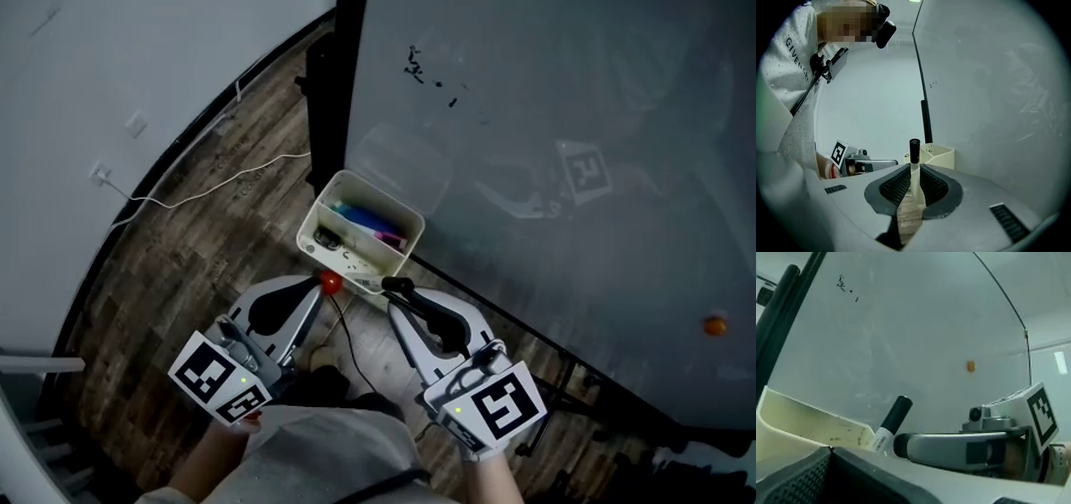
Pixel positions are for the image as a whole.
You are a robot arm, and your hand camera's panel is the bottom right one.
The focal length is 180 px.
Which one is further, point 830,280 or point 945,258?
point 945,258

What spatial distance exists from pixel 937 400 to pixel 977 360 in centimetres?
22.4

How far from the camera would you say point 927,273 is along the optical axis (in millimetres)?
432

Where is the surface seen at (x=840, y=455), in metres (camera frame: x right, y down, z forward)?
(-0.037, 0.044, 0.091)

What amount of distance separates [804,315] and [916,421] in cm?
26.3

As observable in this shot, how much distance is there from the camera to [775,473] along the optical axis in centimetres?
5.8

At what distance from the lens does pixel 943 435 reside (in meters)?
0.177

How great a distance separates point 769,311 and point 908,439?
212 millimetres

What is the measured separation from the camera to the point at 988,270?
2.751 ft

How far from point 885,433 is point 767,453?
10.7 cm

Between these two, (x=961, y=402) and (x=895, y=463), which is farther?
(x=961, y=402)

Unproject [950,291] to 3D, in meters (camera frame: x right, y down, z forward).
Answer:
(0.114, -0.231, 0.499)

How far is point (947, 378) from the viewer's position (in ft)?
1.417

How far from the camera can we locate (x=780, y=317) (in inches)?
6.81

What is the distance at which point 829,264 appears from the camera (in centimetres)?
23.5

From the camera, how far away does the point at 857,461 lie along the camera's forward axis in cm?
8.8
